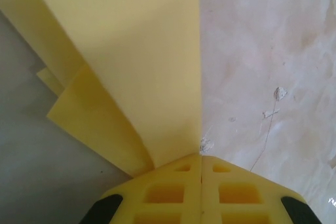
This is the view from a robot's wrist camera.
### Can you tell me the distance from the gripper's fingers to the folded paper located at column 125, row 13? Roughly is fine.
0.06 m

